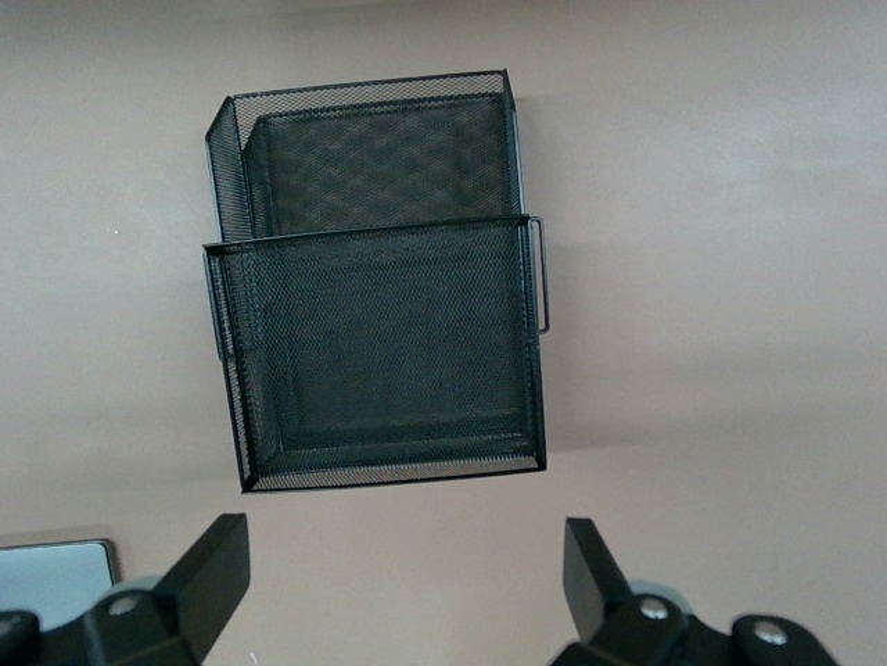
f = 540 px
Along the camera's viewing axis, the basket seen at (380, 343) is 55 cm out.
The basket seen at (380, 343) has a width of 25 cm.
